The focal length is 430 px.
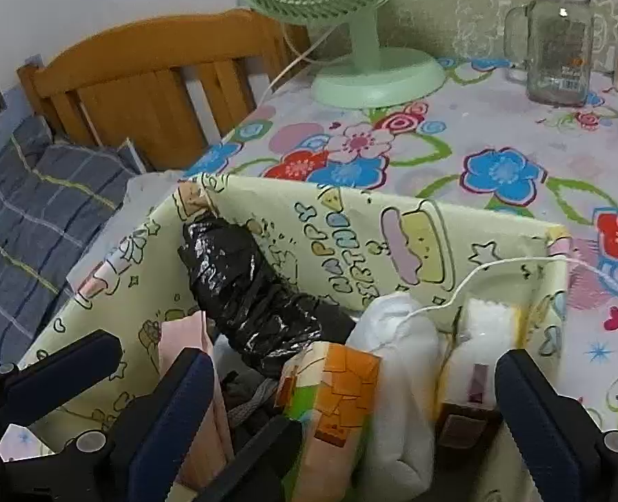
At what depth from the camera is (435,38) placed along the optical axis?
0.542 metres

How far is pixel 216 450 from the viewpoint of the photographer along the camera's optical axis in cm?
15.6

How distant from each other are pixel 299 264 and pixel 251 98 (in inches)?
23.93

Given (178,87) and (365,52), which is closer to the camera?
(365,52)

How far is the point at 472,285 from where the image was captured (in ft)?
0.586

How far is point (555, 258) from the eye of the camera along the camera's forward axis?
5.33 inches

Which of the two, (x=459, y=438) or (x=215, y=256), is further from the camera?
(x=215, y=256)

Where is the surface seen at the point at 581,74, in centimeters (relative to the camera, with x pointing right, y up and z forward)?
(28.6, 18.9, 35.5)

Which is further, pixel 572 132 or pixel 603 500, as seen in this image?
pixel 572 132

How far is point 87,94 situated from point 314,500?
110.0cm

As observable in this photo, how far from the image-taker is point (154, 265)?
21.4cm

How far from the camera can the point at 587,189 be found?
11.50 inches

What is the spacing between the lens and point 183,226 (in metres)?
0.227

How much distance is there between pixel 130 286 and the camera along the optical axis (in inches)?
7.95

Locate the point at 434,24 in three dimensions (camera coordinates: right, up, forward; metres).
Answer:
(0.174, 0.326, 0.528)

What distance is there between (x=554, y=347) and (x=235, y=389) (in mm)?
141

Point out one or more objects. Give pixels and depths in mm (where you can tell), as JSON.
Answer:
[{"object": "yellow cartoon-print fabric box", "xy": [330, 218], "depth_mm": 200}, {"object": "white pouch", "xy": [399, 377], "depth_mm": 145}, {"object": "black plastic bag", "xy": [247, 287], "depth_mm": 220}, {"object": "pink tissue pack", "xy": [192, 343]}, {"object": "orange-and-green tissue pack", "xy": [336, 412], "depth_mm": 133}]

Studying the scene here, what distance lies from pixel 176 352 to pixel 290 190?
95 millimetres
